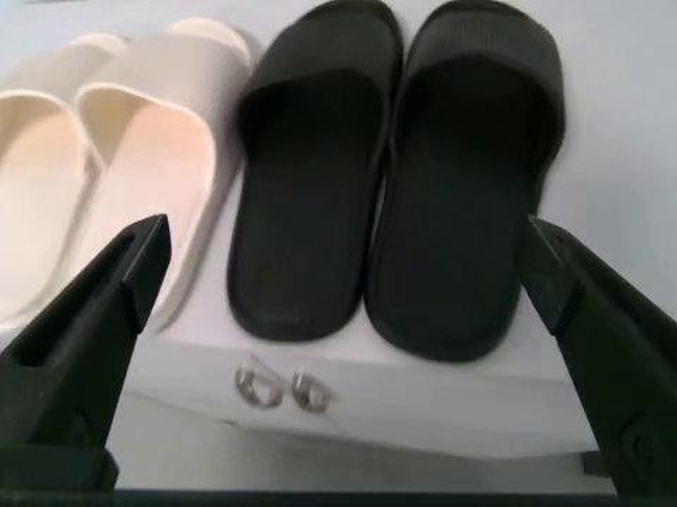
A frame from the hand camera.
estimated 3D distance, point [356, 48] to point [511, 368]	0.213 m
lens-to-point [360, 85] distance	0.285 m
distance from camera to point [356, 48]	0.290 m
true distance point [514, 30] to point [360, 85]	0.095 m
